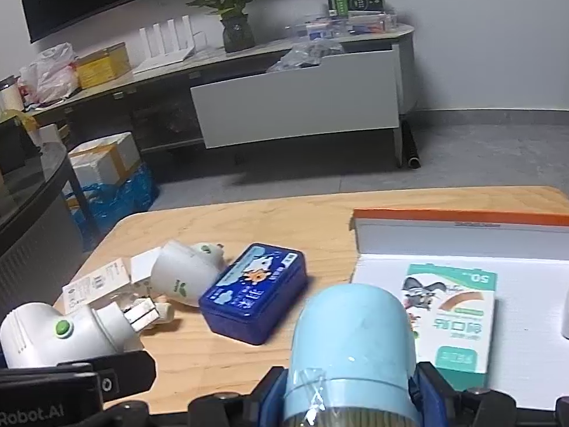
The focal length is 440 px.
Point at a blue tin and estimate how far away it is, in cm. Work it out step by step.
Pixel: (259, 288)
Edge pixels: (218, 334), (297, 251)
Size in pixels = √((297 - 218)² + (334 - 251)²) = 115 px
True size ≈ 9.5 cm
Distance from the camera = focal length · true size / size in pixels = 440 · 9.5 / 115 = 36.3 cm
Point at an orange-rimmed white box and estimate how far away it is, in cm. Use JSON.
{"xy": [538, 254], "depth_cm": 36.3}
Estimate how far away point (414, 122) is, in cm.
164.8
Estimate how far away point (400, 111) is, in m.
1.191
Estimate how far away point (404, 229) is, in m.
0.379
